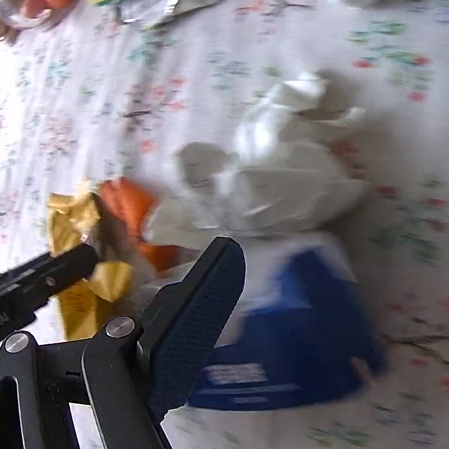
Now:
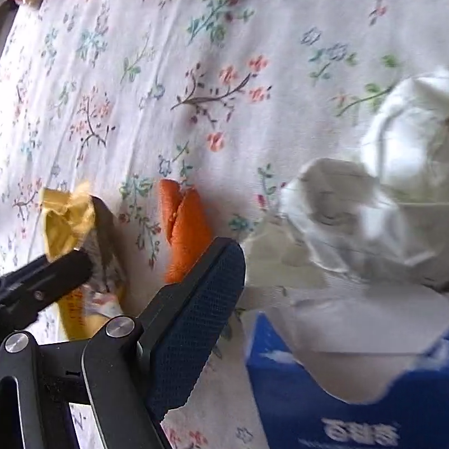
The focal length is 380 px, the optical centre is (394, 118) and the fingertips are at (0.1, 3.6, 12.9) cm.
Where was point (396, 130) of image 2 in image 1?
[259, 122]
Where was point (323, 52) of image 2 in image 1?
[225, 68]
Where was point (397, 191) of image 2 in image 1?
[252, 165]
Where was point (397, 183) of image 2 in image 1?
[255, 159]
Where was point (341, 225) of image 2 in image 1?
[203, 188]
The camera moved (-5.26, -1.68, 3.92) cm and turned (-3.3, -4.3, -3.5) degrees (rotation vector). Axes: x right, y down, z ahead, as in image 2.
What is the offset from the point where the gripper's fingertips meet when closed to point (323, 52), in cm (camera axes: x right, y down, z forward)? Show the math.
Match in image 1: (225, 68)
Lens distortion: too large to triangulate
Depth ≈ 18.9 cm
Right of the camera = (x - centre x) × depth / focal length = (323 - 394) × 18.9 / 380 = -3.5 cm
Down from the camera = (y - centre y) × depth / focal length = (52 - 118) × 18.9 / 380 = -3.3 cm
From the fingertips = (right, down, depth) - fingertips = (-3.5, -3.3, 18.9) - (0.1, 3.6, 12.9) = (-3.6, -6.9, 6.0) cm
Between the fingers? no
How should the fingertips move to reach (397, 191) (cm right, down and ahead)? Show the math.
Match in image 1: (252, 165)
Lens distortion: too large to triangulate
Depth ≈ 12.8 cm
Right of the camera = (x - centre x) × depth / focal length = (397 - 394) × 12.8 / 380 = 0.1 cm
Down from the camera = (y - centre y) × depth / focal length = (191 - 118) × 12.8 / 380 = 2.5 cm
From the fingertips = (right, down, depth) - fingertips = (0.1, 2.5, 12.8) - (0.1, 3.6, 12.9) = (0.0, -1.1, -0.1) cm
Between the fingers? maybe
